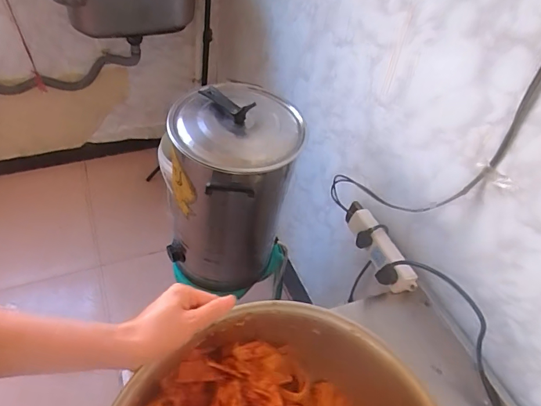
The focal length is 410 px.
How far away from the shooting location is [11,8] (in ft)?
3.85

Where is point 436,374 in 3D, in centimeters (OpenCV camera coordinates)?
(26.6, 27.9, 72.1)

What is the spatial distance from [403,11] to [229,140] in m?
0.35

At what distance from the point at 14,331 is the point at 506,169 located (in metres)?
0.61

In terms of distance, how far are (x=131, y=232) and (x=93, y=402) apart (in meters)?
0.63

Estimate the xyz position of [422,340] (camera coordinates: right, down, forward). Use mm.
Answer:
(261, 240, 767)

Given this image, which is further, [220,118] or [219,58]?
[219,58]

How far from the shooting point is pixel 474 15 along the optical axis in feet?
1.85

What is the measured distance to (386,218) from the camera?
2.755 ft

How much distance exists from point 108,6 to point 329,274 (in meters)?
0.99

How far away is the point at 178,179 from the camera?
74.2 centimetres

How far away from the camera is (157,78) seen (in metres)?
1.61

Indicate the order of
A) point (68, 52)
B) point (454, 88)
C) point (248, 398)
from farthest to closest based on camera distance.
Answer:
1. point (68, 52)
2. point (454, 88)
3. point (248, 398)

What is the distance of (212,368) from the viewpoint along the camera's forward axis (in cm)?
49.3

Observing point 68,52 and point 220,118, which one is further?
point 68,52

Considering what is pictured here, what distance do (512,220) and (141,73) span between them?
1.40 metres

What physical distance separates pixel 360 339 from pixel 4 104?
1538 mm

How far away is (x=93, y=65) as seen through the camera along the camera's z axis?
1.45 metres

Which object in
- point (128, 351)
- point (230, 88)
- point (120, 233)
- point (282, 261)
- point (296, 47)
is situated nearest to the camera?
point (128, 351)

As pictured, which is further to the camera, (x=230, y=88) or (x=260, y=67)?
(x=260, y=67)

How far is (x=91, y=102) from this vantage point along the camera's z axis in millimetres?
1593

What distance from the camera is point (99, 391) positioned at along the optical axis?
118.7 centimetres

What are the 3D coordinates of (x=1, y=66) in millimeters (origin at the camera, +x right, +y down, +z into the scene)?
(-933, -473, 1301)
